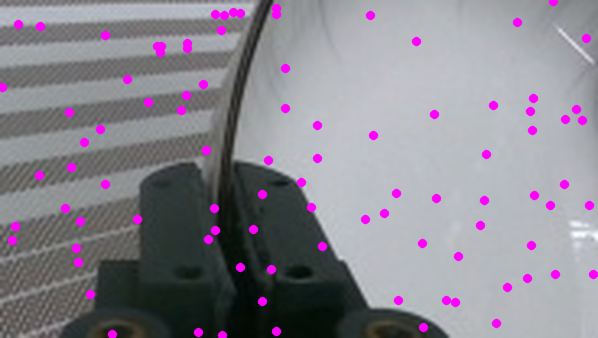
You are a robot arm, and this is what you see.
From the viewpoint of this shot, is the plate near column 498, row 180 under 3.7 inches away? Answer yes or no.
no
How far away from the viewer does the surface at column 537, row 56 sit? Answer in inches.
Along the camera's viewing axis, the surface at column 537, row 56 is 8.0 inches out.
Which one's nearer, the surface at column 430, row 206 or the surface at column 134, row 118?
Out of the surface at column 430, row 206 and the surface at column 134, row 118, closest to the camera is the surface at column 430, row 206.
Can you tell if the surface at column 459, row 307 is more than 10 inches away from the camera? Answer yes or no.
no
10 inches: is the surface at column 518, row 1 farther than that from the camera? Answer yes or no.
no
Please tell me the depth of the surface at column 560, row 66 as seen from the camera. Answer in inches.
In this image, the depth of the surface at column 560, row 66 is roughly 8.1 inches.
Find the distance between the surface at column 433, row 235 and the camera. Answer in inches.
The surface at column 433, row 235 has a depth from the camera of 7.1 inches.
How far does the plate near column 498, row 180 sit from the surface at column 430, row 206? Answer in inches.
A straight line from the surface at column 430, row 206 to the plate near column 498, row 180 would be 0.9 inches long.
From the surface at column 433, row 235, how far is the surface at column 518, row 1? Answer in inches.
The estimated distance from the surface at column 518, row 1 to the surface at column 433, row 235 is 2.6 inches.
